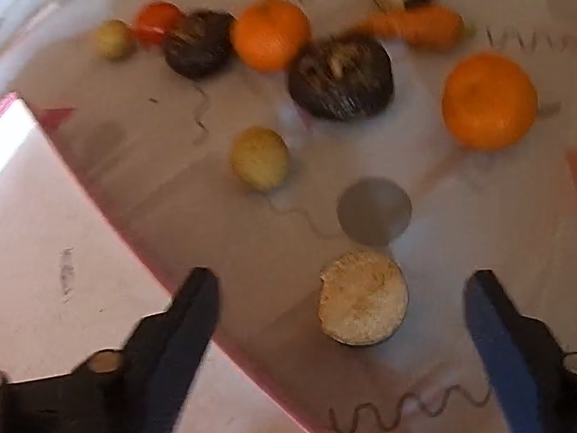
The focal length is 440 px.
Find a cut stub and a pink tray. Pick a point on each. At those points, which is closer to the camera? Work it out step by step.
Cut stub: pixel (362, 297), depth ≈ 14.0 cm
Pink tray: pixel (74, 254), depth ≈ 18.4 cm
Depths: 14.0 < 18.4
Closer to the camera: cut stub
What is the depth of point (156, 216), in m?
0.191
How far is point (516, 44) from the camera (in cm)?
20.9
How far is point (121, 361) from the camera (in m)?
0.072
